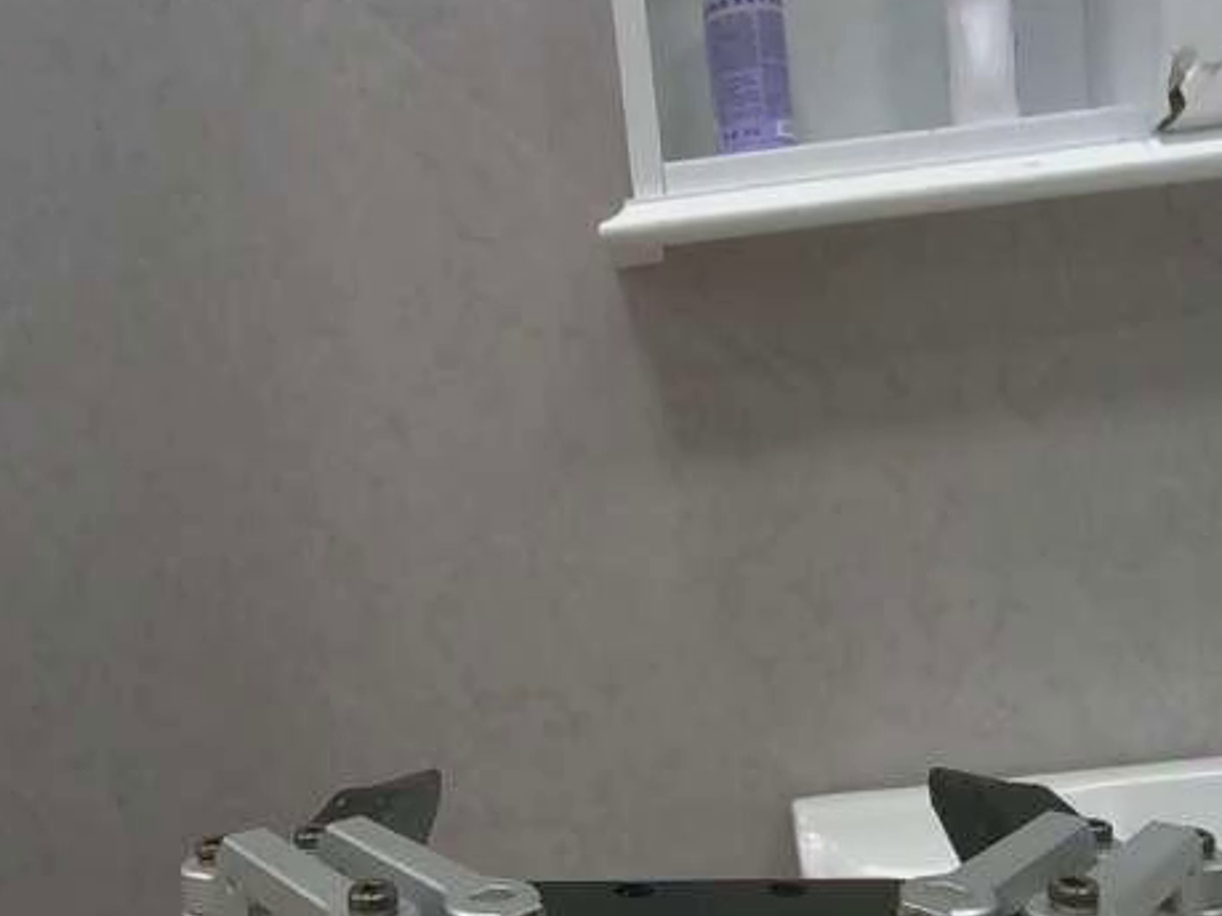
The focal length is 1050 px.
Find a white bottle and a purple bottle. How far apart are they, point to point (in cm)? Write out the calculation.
White bottle: at (975, 30), depth ~ 56.9 cm
Purple bottle: at (744, 9), depth ~ 56.9 cm
Offset across the image ~ 12.7 cm
Depth offset = 56.9 - 56.9 = 0.0 cm
Total distance = sqrt(offset across the image**2 + depth offset**2) = sqrt(12.7**2 + 0.0**2) = 12.7 cm
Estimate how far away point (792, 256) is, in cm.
66.1
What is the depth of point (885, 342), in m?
0.667
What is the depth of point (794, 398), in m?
0.676
